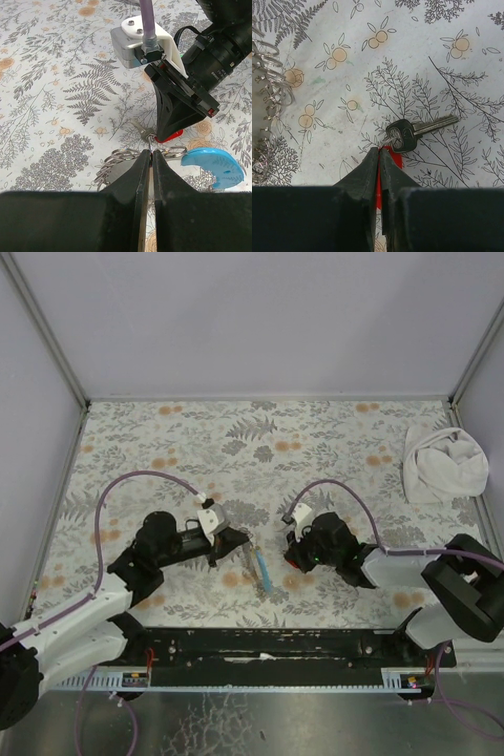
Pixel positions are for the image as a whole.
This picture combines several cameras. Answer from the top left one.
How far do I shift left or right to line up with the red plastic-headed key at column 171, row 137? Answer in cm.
2.9cm to the right
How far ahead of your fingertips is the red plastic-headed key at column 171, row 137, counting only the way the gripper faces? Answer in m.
Around 0.115m
